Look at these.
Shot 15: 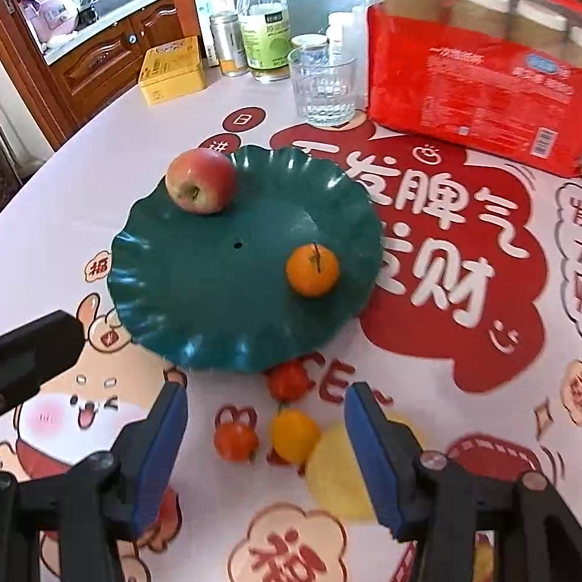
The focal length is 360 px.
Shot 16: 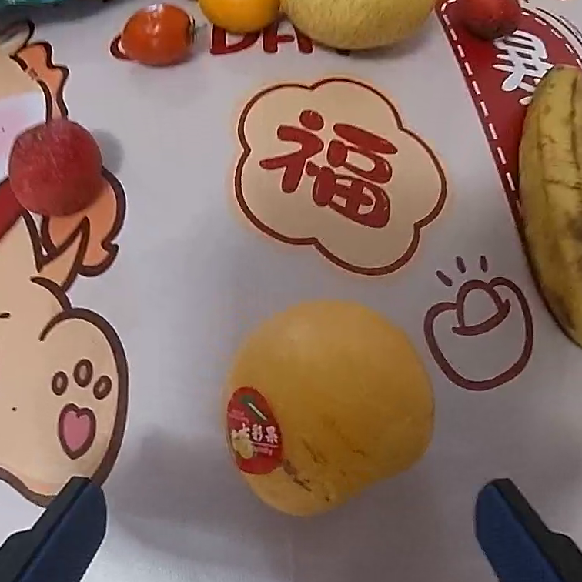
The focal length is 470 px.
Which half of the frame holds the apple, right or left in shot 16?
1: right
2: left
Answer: 1: right
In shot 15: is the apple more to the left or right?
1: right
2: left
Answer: 2: left
